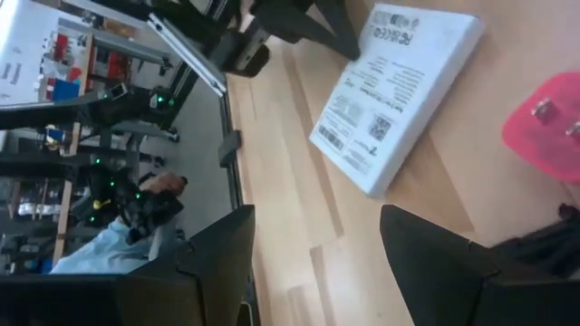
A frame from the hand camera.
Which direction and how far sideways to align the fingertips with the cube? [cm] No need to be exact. right: 8 cm
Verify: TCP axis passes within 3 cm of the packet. no
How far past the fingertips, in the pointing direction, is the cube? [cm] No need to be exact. around 1 cm
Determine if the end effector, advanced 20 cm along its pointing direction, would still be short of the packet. no
